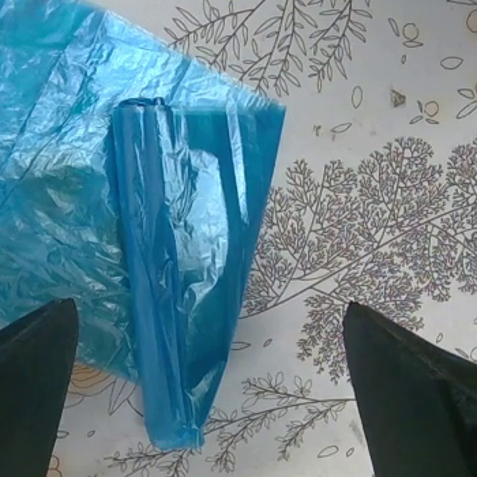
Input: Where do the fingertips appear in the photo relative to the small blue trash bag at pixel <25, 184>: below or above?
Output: The fingertips appear below the small blue trash bag at pixel <25, 184> in the photo.
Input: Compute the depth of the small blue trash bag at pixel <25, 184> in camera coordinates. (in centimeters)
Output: I'd say 17.6 cm.
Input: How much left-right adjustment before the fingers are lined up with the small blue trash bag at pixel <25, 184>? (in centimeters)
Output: About 6.2 cm left.
